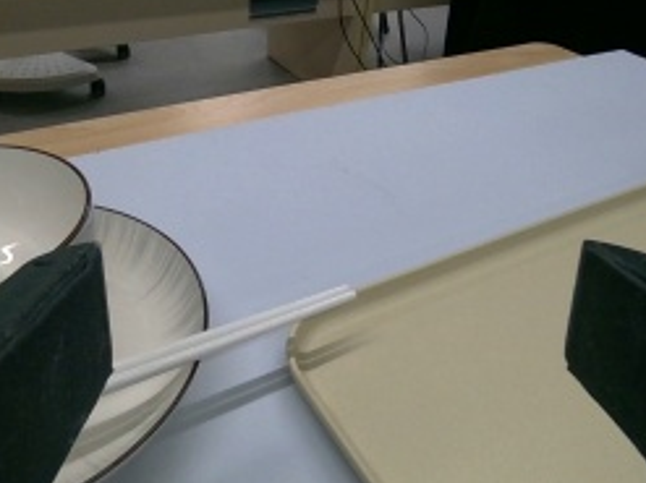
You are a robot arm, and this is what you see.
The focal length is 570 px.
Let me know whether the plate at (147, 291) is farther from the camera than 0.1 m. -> Yes.
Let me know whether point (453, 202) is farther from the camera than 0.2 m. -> Yes.
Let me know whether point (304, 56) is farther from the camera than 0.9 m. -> Yes.
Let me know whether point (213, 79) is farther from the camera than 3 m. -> No.
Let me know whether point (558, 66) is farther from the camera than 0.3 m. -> Yes.
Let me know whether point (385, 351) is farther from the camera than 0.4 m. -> No.
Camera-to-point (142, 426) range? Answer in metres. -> 0.210 m.
